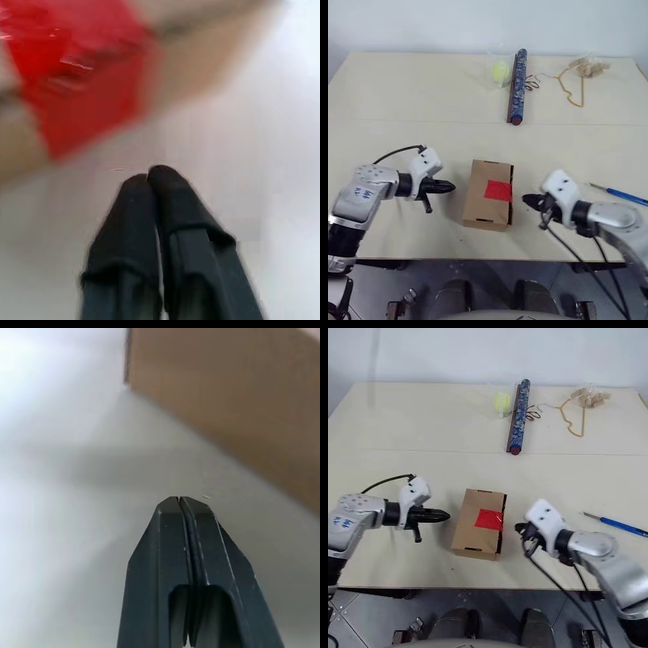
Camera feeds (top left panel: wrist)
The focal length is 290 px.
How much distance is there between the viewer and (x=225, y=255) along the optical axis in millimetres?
63

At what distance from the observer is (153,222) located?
68 millimetres

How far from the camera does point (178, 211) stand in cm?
6.8

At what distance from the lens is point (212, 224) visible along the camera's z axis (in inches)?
2.61

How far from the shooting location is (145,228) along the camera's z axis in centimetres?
6.6

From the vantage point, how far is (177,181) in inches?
3.08

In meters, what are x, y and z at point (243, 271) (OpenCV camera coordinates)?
(0.017, 0.023, 0.061)

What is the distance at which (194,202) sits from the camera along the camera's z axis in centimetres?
7.1

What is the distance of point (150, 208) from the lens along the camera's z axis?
0.234 ft

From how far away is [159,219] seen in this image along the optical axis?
0.071 meters

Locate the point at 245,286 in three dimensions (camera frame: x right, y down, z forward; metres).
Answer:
(0.017, 0.026, 0.060)
